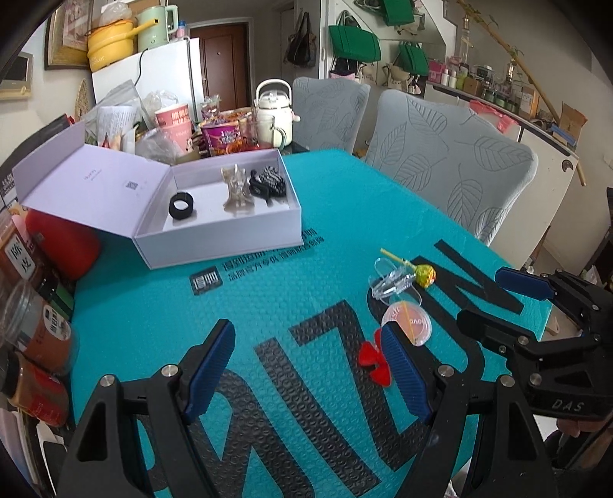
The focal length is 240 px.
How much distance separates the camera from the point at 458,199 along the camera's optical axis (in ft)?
1.473

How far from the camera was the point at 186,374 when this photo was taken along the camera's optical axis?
2.65 inches

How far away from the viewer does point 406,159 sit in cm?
53.1

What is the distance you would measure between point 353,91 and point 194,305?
801 millimetres

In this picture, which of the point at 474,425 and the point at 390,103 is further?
the point at 390,103

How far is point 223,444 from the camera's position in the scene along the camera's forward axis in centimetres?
13.8

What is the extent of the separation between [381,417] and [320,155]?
515 millimetres

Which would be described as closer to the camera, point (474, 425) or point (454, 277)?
point (474, 425)

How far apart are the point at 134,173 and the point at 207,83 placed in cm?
372.4

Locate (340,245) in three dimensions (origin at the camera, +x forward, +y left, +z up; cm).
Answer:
(31.5, -4.6, 0.5)

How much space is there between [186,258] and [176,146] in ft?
1.139

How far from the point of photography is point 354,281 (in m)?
0.270

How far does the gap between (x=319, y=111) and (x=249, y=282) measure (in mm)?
814

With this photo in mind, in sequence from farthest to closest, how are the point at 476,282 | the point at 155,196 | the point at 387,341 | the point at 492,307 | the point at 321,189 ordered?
the point at 321,189
the point at 155,196
the point at 476,282
the point at 492,307
the point at 387,341

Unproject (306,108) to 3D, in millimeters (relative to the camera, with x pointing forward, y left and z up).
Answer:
(876, -2, 596)

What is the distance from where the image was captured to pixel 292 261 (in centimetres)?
29.4

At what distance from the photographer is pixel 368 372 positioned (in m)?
0.192

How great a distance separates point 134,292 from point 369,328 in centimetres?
29.5

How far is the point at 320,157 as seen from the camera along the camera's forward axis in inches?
20.28

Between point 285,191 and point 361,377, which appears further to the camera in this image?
point 285,191

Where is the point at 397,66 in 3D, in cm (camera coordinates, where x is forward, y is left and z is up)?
(171.3, -90.9, 184.9)

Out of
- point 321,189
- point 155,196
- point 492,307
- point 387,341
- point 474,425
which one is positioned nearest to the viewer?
point 387,341

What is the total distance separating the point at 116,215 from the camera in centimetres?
24.1
